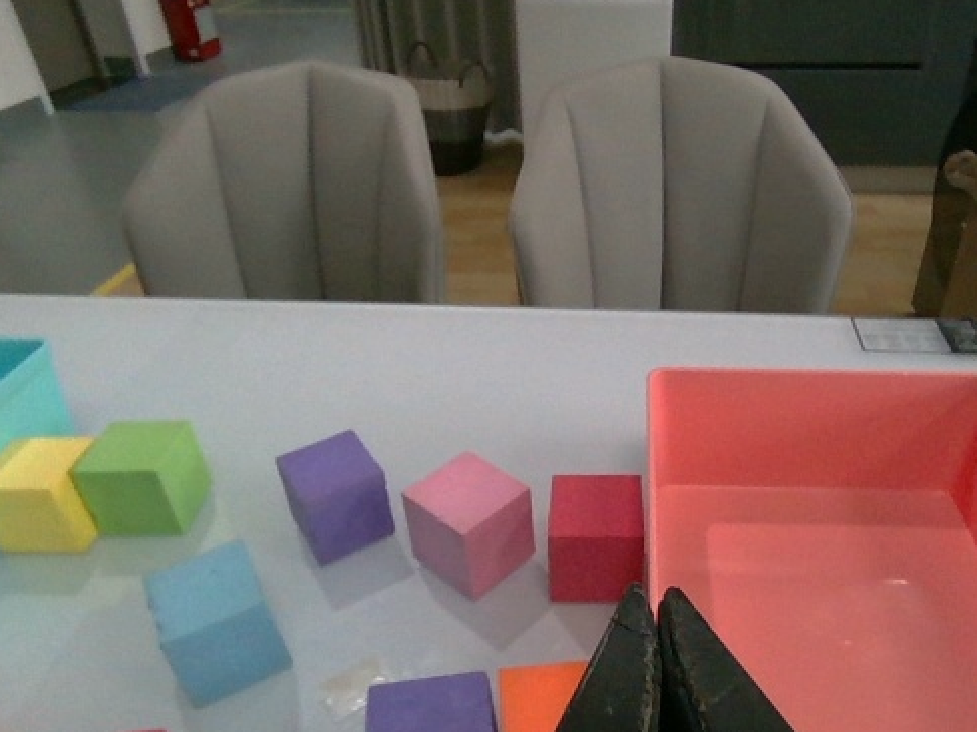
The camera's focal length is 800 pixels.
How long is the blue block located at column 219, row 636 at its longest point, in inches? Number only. 3.3
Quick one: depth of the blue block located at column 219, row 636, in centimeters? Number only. 45.1
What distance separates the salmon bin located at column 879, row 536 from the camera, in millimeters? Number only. 577
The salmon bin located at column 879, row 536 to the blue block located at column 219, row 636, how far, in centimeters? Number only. 44.0
